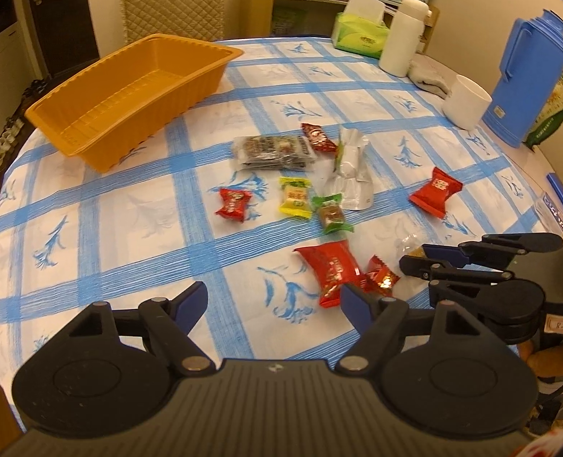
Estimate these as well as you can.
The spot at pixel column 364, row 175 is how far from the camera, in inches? 11.1 inches
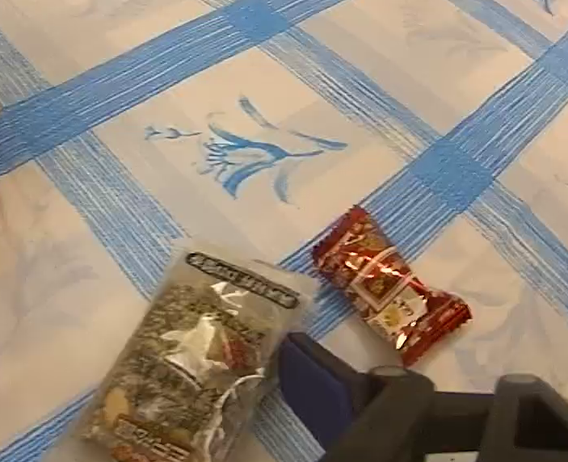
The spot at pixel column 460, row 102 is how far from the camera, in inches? 10.0 inches
